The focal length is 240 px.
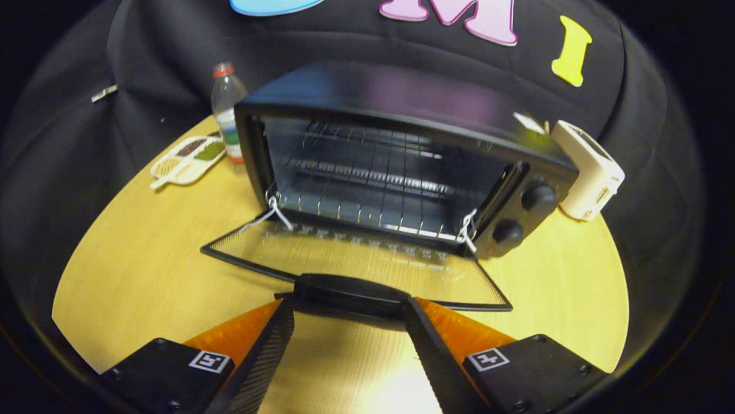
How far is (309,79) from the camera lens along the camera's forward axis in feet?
0.751

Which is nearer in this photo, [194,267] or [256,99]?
[256,99]

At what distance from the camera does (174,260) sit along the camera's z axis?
0.258 m

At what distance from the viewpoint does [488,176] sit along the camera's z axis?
255 millimetres

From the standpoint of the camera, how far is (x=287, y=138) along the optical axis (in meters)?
0.282

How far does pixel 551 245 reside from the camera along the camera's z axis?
33.0 centimetres

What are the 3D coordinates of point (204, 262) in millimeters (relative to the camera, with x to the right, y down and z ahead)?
(-218, 86, 266)

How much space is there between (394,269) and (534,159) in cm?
21.2

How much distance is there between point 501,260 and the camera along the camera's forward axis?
1.005 ft

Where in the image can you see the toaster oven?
(391,152)

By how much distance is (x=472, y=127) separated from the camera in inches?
7.09

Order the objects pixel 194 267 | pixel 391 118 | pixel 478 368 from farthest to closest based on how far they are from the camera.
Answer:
pixel 194 267, pixel 391 118, pixel 478 368

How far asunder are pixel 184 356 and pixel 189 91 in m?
0.837

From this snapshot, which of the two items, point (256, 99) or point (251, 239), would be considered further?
point (251, 239)

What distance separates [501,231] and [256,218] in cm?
31.8

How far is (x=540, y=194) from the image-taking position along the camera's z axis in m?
0.196

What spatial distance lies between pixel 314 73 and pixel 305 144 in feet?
0.440

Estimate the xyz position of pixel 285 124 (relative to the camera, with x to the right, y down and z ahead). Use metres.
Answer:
(-0.096, -0.112, 0.260)
